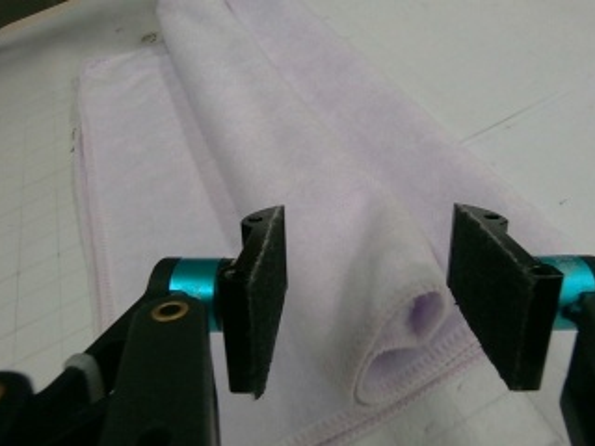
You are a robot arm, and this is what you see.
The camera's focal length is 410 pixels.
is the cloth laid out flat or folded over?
folded over on itself

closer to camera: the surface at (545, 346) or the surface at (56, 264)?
the surface at (545, 346)

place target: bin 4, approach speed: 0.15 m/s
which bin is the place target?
The place target is bin 4.

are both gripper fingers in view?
yes, both

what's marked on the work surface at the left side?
a grid of thin lines

